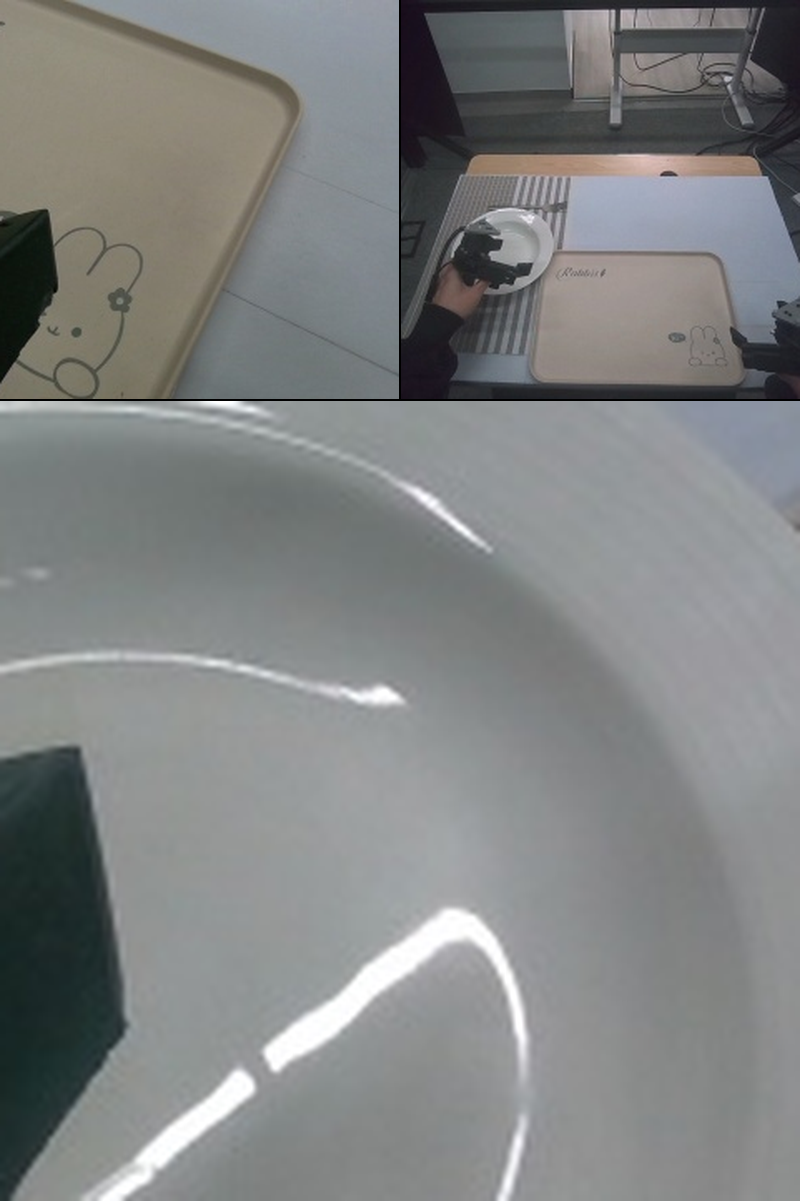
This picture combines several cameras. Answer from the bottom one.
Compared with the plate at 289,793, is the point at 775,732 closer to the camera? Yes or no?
yes
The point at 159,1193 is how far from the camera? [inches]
~5.7in
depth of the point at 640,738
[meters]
~0.152m
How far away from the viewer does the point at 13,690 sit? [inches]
~6.8in
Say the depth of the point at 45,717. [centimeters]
~17.2cm
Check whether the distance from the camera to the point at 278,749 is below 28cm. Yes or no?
yes
